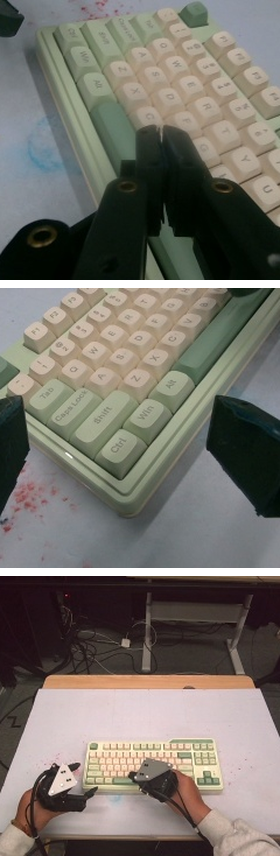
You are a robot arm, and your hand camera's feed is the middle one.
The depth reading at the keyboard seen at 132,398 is 141 mm.
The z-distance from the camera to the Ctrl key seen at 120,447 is 126 mm.
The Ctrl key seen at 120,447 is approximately 21 mm in width.
